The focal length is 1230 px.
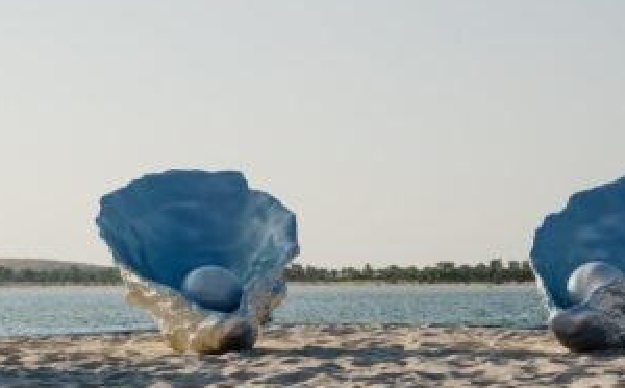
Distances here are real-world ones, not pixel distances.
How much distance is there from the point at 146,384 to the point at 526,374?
2378mm

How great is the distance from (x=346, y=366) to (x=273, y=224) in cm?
378

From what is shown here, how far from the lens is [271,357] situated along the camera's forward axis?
936 centimetres

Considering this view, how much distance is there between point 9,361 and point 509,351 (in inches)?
155

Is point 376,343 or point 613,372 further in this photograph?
point 376,343

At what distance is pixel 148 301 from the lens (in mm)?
10547

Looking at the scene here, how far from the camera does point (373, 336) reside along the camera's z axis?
1187cm

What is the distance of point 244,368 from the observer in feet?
27.7

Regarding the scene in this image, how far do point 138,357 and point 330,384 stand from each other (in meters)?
3.07

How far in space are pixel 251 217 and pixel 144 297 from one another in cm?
201

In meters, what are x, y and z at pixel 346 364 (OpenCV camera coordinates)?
(0.24, 1.20, 8.64)

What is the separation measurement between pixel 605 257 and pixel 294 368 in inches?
182

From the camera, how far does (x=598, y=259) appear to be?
11820 mm

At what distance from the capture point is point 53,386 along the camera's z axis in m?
7.36

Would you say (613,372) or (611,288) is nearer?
(613,372)

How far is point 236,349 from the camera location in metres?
10.1

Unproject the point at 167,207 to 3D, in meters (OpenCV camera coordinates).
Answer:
(-1.46, 0.14, 12.40)

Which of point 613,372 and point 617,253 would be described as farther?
point 617,253

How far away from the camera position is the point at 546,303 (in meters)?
11.2

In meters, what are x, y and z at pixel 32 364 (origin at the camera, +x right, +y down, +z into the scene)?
(-2.08, 1.26, 9.18)

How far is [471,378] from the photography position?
753 centimetres
